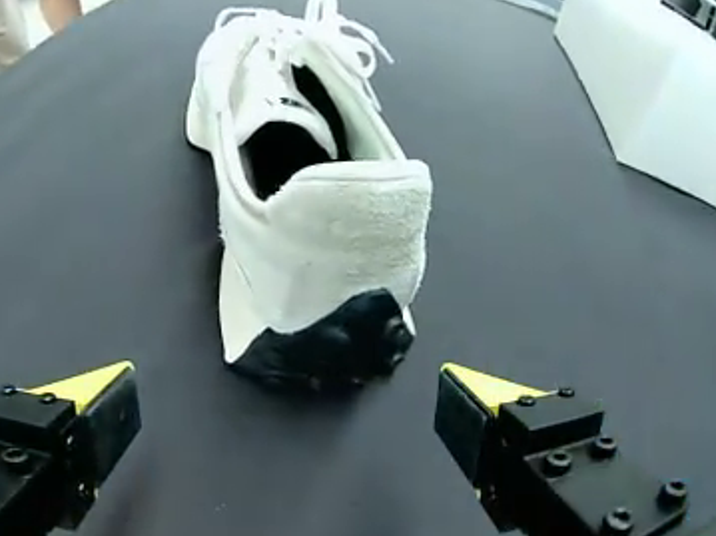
**Question:** Tell me the distance from the viewpoint to the shoe @ [302, 188].
**Answer:** around 0.112 metres

**Question:** In this photo, does point [332, 275] lie less than 0.3 metres from the point the shot was taken from? True or false?
**Answer:** true

**Question:** what is distance of point [499, 12] to the camera
**Answer:** around 0.587 metres

**Question:** Tell me how far into the scene point [238, 299] sits, measured from the camera.
**Answer:** around 0.183 metres

**Question:** How far away does point [214, 415] sit from the point where this was shot?
**Answer:** around 0.174 metres

**Question:** how far between the shoe @ [302, 188] and point [461, 335]
**Answer:** around 0.144 metres

**Question:** Verify: point [12, 234] has smaller depth from the camera than point [383, 30]. True or false?
**Answer:** true

